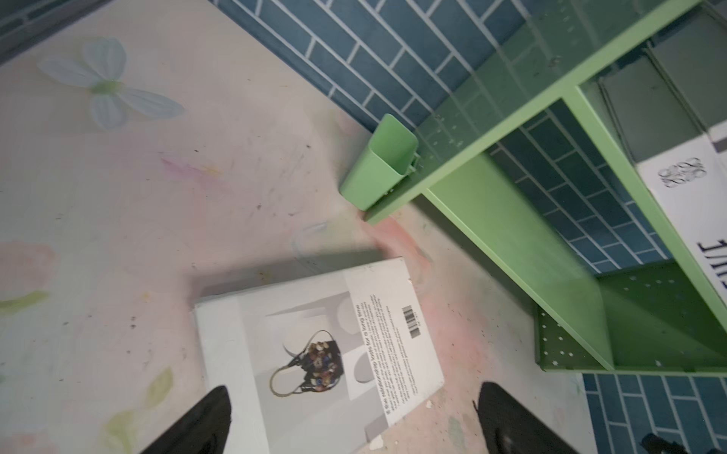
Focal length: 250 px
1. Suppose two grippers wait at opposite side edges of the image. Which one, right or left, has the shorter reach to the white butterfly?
left
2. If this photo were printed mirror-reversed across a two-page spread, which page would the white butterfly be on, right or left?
right
